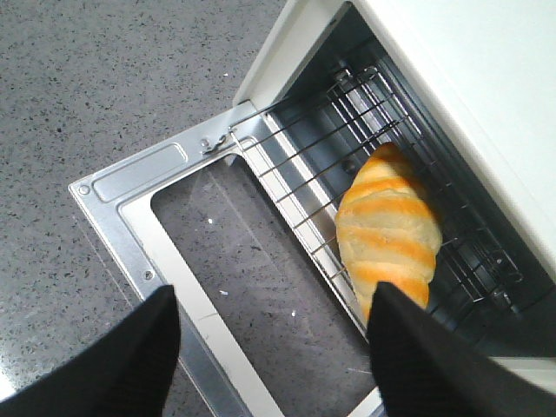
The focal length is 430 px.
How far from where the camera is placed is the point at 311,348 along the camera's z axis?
1.185 feet

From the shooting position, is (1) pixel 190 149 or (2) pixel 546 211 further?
(1) pixel 190 149

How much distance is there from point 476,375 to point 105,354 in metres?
0.064

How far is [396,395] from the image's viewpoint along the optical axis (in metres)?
0.079

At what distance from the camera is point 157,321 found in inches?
3.60

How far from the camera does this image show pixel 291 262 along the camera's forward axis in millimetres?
381

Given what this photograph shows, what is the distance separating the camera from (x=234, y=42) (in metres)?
0.433

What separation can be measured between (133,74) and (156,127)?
0.173 feet

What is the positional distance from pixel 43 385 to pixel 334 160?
1.108 ft

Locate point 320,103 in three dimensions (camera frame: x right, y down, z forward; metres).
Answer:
(0.042, -0.089, 0.404)

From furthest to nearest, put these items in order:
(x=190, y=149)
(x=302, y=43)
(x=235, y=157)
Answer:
(x=235, y=157) → (x=190, y=149) → (x=302, y=43)

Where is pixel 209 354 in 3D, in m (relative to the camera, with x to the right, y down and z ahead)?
(-0.046, 0.109, 0.302)

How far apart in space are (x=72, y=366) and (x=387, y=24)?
0.689 ft

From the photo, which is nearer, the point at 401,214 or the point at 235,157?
the point at 401,214

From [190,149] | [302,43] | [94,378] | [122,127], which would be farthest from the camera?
[122,127]

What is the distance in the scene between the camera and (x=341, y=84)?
1.345 feet

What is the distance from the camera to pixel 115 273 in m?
0.324

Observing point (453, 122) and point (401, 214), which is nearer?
point (453, 122)

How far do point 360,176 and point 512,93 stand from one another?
111 mm

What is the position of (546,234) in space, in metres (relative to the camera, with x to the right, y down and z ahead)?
(0.140, 0.018, 0.223)

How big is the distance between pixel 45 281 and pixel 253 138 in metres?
0.188

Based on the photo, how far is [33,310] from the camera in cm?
29.7

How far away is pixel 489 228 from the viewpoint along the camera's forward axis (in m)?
0.432
